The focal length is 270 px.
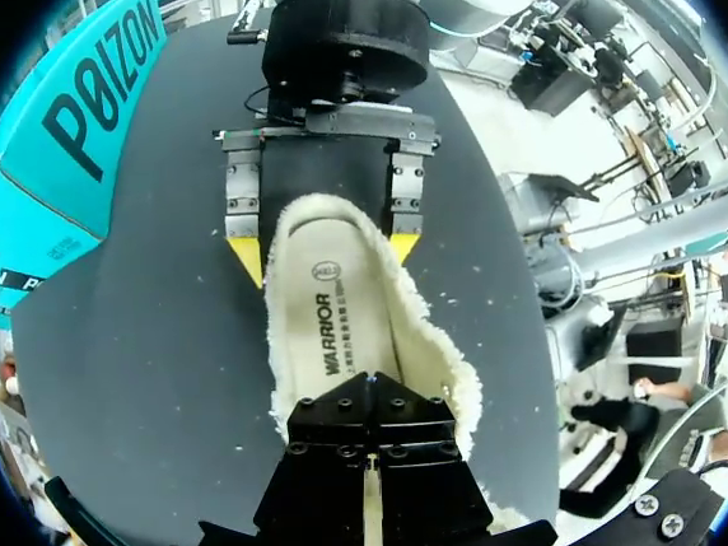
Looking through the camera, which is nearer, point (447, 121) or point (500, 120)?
point (447, 121)

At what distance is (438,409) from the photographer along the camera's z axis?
0.08m

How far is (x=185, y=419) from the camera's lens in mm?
146

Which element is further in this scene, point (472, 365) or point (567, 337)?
point (567, 337)

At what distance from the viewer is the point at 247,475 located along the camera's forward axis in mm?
146

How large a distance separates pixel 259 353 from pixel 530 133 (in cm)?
208.5

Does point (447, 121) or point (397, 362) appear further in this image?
point (447, 121)

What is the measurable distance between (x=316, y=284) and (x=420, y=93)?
261 millimetres

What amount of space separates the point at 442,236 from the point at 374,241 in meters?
0.09

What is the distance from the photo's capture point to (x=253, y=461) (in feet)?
0.49

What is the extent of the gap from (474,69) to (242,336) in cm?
195.2

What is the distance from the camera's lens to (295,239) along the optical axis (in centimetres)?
16.2

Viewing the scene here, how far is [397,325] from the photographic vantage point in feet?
0.48

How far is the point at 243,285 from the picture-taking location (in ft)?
0.58

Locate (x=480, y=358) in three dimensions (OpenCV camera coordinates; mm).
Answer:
(98, 72, 205)

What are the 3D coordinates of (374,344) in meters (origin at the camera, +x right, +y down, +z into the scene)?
(0.007, 0.044, 0.161)

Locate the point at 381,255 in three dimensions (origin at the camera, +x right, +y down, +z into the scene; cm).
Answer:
(1.0, -1.0, 15.7)

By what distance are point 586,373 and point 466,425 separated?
5.732 feet

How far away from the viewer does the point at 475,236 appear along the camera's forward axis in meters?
0.23

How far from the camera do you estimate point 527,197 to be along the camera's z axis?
2.728 feet

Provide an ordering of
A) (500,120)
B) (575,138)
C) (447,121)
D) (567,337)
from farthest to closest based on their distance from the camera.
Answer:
(575,138) → (500,120) → (567,337) → (447,121)

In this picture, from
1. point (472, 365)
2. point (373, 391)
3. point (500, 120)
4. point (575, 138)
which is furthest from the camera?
point (575, 138)

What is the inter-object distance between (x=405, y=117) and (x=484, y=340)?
18.2 cm
